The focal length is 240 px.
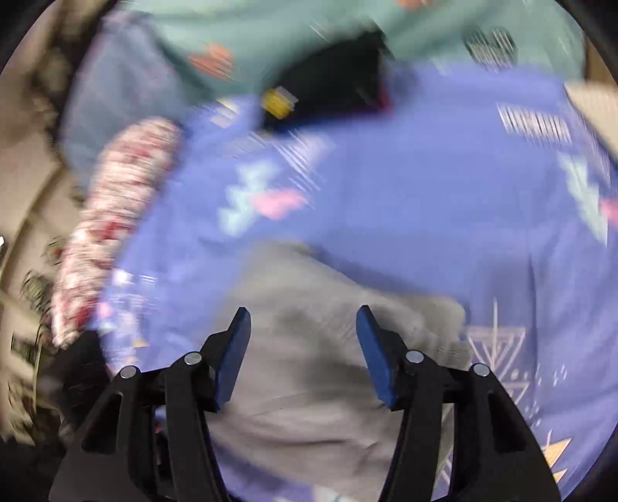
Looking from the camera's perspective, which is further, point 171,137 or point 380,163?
point 171,137

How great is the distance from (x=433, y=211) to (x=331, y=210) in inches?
5.19

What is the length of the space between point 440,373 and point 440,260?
182 mm

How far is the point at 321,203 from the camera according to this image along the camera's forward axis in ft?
1.064

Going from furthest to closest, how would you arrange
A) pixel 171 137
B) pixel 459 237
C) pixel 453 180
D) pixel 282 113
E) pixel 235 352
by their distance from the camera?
pixel 171 137
pixel 282 113
pixel 453 180
pixel 459 237
pixel 235 352

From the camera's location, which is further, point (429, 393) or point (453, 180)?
point (453, 180)

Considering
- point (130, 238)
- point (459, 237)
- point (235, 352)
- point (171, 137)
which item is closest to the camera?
point (235, 352)

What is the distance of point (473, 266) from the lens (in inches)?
7.77

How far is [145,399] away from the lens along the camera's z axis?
55 mm

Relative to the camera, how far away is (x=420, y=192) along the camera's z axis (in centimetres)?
26.7

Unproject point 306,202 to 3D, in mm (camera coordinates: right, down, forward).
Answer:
(0, -71, 338)

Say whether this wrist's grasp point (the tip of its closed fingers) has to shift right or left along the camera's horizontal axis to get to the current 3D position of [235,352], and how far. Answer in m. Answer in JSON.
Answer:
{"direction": "left", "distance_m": 0.031}

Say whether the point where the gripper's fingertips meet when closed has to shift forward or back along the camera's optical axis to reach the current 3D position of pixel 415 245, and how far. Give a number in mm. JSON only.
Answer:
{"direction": "forward", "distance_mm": 108}

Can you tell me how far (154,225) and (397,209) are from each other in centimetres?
56.0

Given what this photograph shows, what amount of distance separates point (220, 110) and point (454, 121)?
2.129 ft

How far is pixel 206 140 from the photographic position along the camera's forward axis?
0.575 meters

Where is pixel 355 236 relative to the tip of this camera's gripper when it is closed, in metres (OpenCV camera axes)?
(0.056, -0.055, 0.146)

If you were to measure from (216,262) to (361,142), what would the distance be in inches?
11.70

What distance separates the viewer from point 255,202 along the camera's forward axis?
1.277 ft

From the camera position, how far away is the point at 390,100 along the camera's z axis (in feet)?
1.158

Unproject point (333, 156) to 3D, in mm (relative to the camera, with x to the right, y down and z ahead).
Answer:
(43, -152, 356)

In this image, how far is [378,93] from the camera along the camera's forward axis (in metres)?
0.336

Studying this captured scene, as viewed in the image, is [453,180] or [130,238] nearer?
[453,180]

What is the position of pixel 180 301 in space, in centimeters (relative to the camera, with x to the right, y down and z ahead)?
(-20.8, 8.1, 34.7)

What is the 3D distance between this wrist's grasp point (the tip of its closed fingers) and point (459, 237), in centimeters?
19.4

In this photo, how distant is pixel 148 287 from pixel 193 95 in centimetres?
63.9

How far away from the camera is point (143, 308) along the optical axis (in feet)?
1.245
